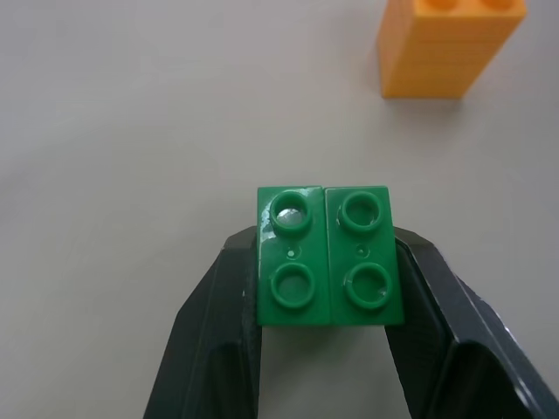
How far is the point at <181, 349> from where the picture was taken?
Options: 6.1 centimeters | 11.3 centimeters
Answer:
6.1 centimeters
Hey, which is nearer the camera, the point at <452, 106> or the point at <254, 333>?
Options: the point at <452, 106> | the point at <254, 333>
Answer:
the point at <254, 333>
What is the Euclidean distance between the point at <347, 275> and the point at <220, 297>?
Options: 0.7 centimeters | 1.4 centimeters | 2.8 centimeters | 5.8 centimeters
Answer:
2.8 centimeters
